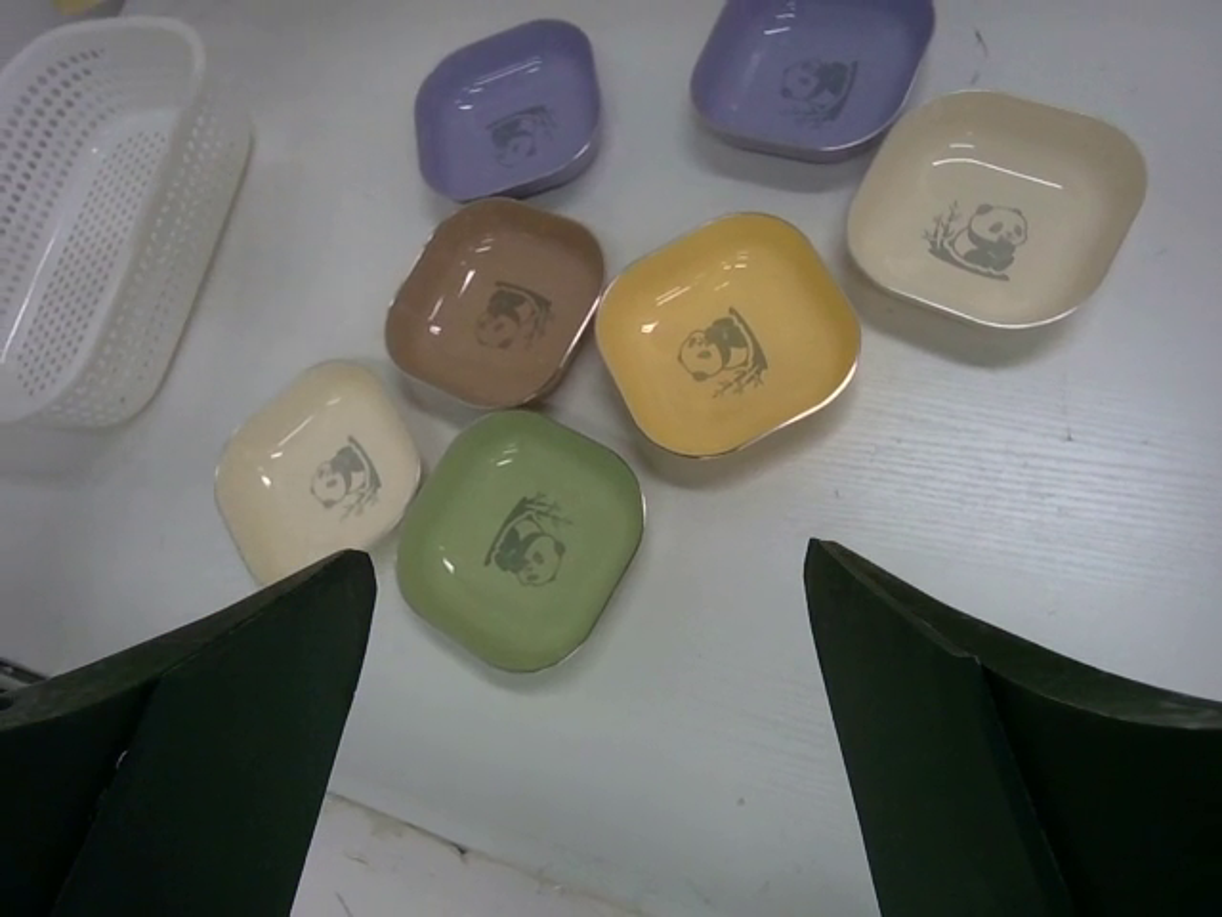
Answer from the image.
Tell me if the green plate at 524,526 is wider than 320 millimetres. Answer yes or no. no
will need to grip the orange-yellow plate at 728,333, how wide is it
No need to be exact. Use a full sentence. The true width of the orange-yellow plate at 728,333 is 141 millimetres.
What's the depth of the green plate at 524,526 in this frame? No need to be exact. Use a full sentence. Measured from the camera, the green plate at 524,526 is 480 millimetres away.
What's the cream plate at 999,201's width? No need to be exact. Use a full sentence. The cream plate at 999,201 is roughly 141 millimetres across.
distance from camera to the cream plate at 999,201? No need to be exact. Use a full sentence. By my estimate, the cream plate at 999,201 is 454 millimetres from the camera.
